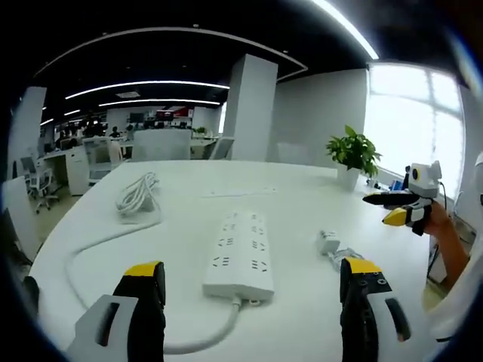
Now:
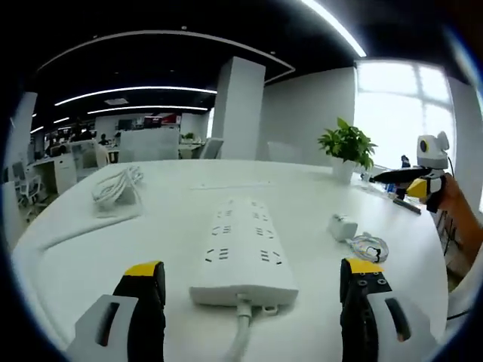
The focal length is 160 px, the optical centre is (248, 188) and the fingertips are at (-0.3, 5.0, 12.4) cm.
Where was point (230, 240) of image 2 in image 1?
[231, 250]
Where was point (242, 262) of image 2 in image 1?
[238, 268]
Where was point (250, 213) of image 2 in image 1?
[250, 227]
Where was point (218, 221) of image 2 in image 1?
[224, 233]
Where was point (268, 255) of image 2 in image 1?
[257, 264]
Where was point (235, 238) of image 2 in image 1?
[235, 249]
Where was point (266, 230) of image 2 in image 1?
[260, 243]
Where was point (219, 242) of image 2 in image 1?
[223, 252]
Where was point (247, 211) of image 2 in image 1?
[247, 225]
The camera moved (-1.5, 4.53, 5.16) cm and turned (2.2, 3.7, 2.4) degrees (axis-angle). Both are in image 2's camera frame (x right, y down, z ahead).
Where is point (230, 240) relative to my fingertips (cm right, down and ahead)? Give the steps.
Match in image 1: (231, 250)
Lens distortion: too large to triangulate
Depth by eye: about 16.0 cm
Right of the camera: about -1.9 cm
Down from the camera: about 5.4 cm
From the fingertips = (right, down, depth) - fingertips = (-1.9, 5.4, 16.0) - (-0.3, 5.0, 12.4) = (-1.6, 0.4, 3.6) cm
Between the fingers? no
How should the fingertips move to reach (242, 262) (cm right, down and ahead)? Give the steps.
Match in image 1: (238, 268)
Lens distortion: too large to triangulate
Depth by eye: about 12.8 cm
Right of the camera: about -0.5 cm
Down from the camera: about 6.4 cm
From the fingertips = (right, down, depth) - fingertips = (-0.5, 6.4, 12.8) - (-0.3, 5.0, 12.4) = (-0.2, 1.4, 0.4) cm
Between the fingers? maybe
